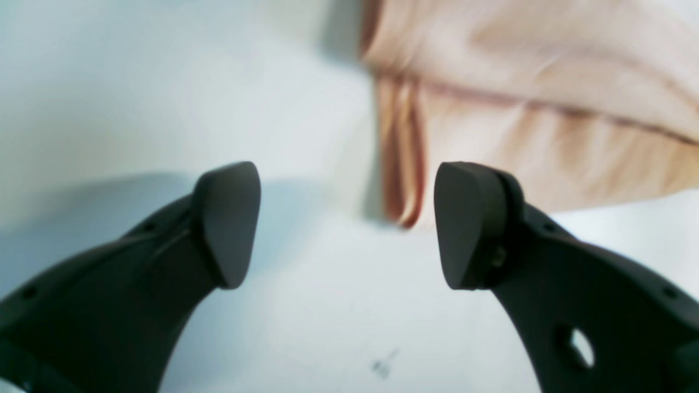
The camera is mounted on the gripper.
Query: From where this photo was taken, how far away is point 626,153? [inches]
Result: 7.9
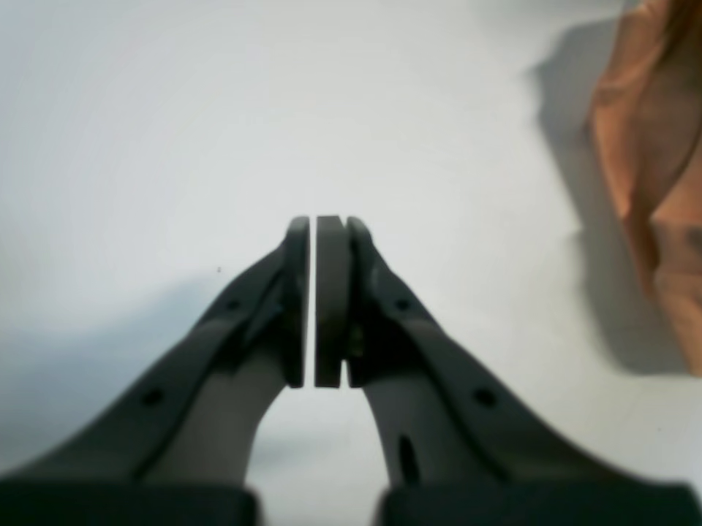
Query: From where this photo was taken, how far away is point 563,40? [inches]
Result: 6.8
